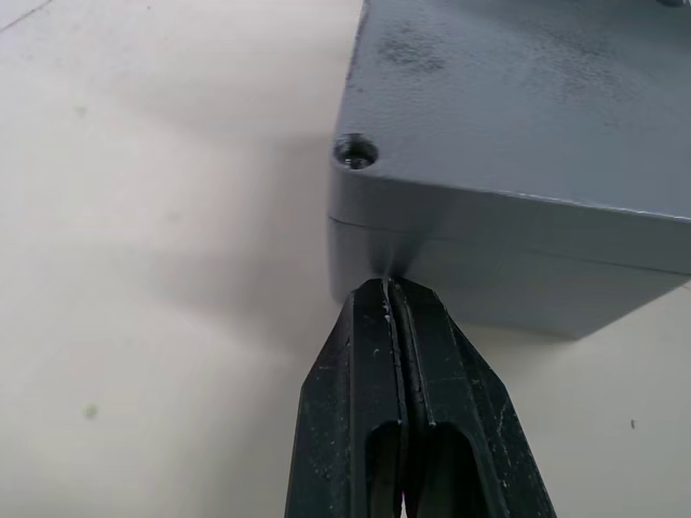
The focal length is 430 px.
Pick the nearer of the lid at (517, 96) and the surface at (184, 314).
The lid at (517, 96).
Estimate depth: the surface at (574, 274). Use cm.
8.2 centimeters.
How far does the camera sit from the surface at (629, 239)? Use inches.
2.8 inches.
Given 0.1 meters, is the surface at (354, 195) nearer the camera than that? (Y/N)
Y.
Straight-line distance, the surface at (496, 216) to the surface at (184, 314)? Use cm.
8.2 centimeters.
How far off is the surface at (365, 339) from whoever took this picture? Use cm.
6.9 centimeters.
